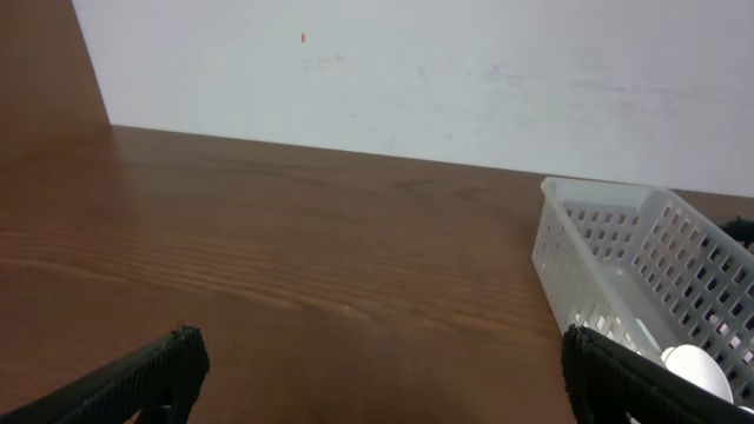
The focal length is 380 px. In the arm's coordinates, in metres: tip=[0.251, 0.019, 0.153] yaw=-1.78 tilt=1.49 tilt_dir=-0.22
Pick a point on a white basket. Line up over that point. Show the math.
White basket: at (645, 271)
Going straight down, the gripper lands: below the picture
Error right in the picture: about 0.281 m
Error up in the picture: about 0.233 m
Picture right, in the arm's axes = (cos(yaw), sin(yaw)) = (cos(-1.78), sin(-1.78)) = (-0.208, -0.978)
Picture up, in the arm's axes = (-sin(yaw), cos(yaw)) = (0.978, -0.208)
Move = error right * picture right + error up * picture up = 0.281 * (-0.208, -0.978) + 0.233 * (0.978, -0.208) = (0.169, -0.323) m
New position = tip + move = (0.251, 0.019) + (0.169, -0.323) = (0.420, -0.304) m
Distance to move = sqrt(0.169^2 + (-0.323)^2) = 0.365 m
Already lined up (within 0.02 m)? 0.365 >= 0.02, so no
